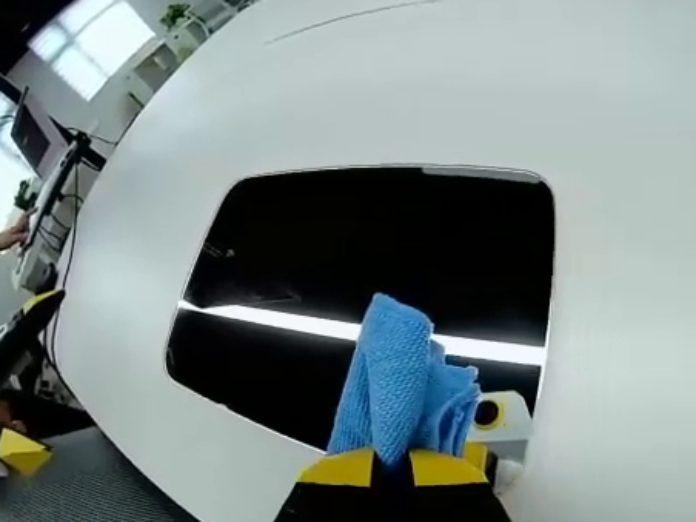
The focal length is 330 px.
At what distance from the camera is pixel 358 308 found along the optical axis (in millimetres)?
151

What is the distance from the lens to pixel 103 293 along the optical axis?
0.971 ft

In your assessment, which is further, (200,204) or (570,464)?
(200,204)

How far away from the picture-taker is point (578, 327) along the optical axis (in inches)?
4.36

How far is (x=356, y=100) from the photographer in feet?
0.808

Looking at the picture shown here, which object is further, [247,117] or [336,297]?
[247,117]

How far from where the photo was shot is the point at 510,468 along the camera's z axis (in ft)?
0.305

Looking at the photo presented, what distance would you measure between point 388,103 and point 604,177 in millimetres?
160

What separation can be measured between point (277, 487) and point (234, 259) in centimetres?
14.0

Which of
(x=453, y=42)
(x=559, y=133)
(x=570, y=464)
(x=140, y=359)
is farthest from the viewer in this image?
(x=453, y=42)

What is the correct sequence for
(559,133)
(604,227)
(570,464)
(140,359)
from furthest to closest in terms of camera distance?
1. (140,359)
2. (559,133)
3. (604,227)
4. (570,464)

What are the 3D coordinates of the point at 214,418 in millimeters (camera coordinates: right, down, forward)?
(-80, 89, 162)

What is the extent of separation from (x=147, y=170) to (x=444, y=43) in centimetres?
40.4

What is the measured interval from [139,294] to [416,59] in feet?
1.073

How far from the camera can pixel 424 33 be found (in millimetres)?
279

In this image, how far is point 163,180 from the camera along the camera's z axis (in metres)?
0.335

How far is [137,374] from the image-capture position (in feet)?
0.687

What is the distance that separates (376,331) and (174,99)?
65.8 centimetres

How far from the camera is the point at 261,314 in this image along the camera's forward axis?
174mm

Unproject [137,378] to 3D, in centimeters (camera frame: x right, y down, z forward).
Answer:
(-17.1, 8.6, 20.8)

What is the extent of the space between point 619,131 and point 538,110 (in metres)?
0.059

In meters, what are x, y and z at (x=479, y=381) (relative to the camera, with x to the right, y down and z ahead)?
(0.052, 0.047, 0.114)
